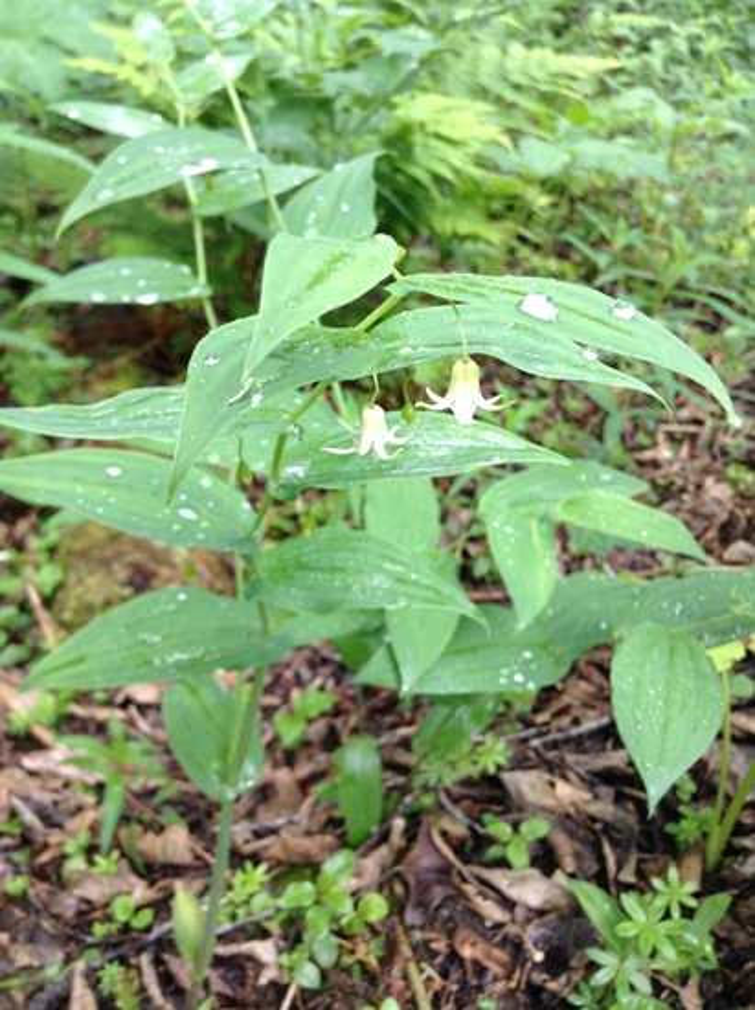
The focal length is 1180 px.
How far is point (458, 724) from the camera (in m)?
0.53
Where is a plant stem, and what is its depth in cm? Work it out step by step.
Position in the image: (722, 781)
Opposite edges: (709, 869), (728, 674)
Size in pixels = √((728 - 709)² + (869 - 674)²) = 196 px
Real size ≈ 8.1 cm
Depth = focal length × real size / size in pixels = 1180 × 8.1 / 196 = 48.8 cm
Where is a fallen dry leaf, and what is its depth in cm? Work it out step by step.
Position in the image: (427, 876)
Opposite edges: (421, 924), (428, 821)
Size in pixels = √((428 - 421)² + (924 - 821)²) = 103 px
Real size ≈ 4.5 cm
Depth = focal length × real size / size in pixels = 1180 × 4.5 / 103 = 51.6 cm
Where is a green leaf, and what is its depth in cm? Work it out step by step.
Position in the image: (575, 322)
Opposite edges: (406, 278), (730, 399)
Size in pixels = √((730 - 406)² + (399 - 278)²) = 346 px
Real size ≈ 9.8 cm
Depth = focal length × real size / size in pixels = 1180 × 9.8 / 346 = 33.4 cm
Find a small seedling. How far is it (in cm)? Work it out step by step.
Position in the image: (116, 772)
Opposite edges: (109, 847), (114, 717)
Size in pixels = √((114 - 109)² + (847 - 717)²) = 130 px
Real size ≈ 5.8 cm
Depth = focal length × real size / size in pixels = 1180 × 5.8 / 130 = 52.6 cm
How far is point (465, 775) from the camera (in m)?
0.56
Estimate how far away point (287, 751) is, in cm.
61.6
